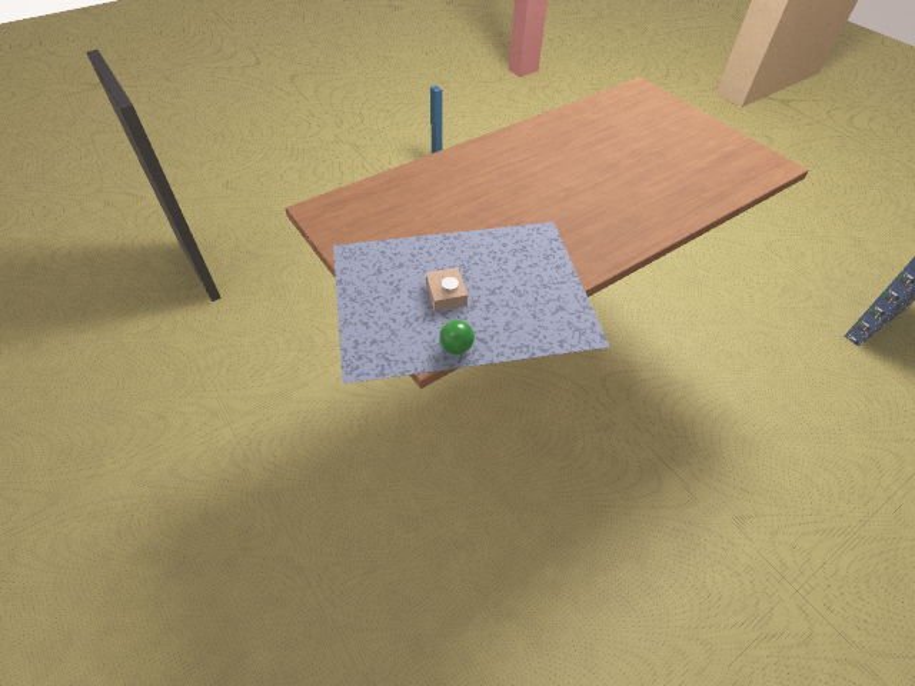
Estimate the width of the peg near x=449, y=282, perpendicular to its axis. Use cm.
3.4
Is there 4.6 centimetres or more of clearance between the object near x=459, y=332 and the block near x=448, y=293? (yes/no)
Yes
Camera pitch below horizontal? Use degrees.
51
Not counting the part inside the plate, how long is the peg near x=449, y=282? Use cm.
1.3
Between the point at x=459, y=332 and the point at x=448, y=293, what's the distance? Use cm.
13.3
